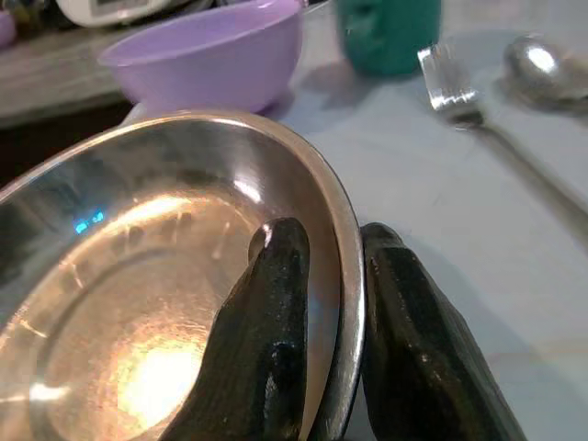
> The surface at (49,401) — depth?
About 12.4 centimeters from the camera.
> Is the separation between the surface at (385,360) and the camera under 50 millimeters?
No.
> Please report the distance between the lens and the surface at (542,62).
Close to 19.6 centimeters.
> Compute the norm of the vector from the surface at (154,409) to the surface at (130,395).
Just about 1.1 centimeters.
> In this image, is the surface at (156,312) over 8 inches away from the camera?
No.
